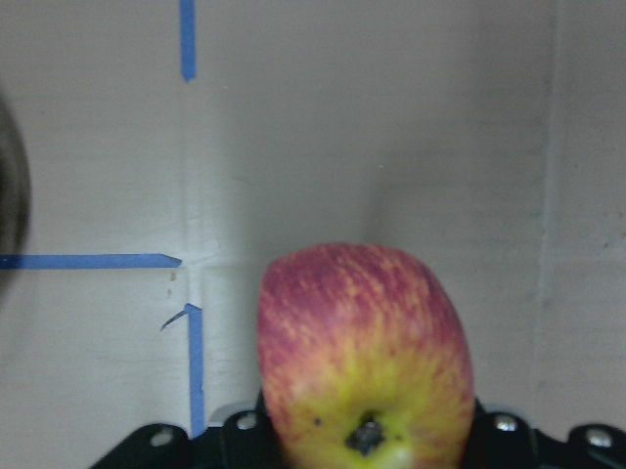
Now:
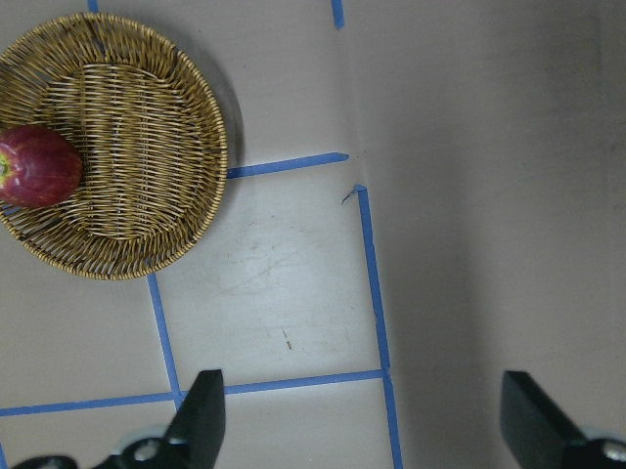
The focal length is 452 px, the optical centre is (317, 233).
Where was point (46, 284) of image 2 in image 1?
out of view
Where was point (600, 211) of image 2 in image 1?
[521, 388]
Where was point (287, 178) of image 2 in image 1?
[89, 281]
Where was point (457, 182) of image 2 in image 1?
hidden
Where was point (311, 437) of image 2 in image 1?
out of view
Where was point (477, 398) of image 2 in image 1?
out of view
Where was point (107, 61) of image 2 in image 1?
out of view
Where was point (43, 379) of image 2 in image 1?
out of view
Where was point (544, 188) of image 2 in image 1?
hidden
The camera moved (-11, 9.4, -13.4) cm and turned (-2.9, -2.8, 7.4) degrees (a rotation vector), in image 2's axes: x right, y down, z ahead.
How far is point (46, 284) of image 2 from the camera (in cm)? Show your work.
Same point in image 1: out of view, so can't triangulate
Depth by eye ≈ 49.8 cm
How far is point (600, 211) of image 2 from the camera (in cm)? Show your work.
Same point in image 1: (521, 388)
Lens distortion: small
Without the rotation = (521, 388) rotated by (2.9, 2.8, -7.4) degrees = (562, 337)
Shift in y = 337 − 211 = 126 px
Pixels from centre = 337 − 233 = 104 px
Depth = (focal length × move down − pixels from centre × move ahead) ÷ shift = (452 × 9.4 − 104 × (-13.4)) ÷ 126 = (4248.8 − (-1393.6)) ÷ 126 = 5642.4 ÷ 126 = 44.8 cm
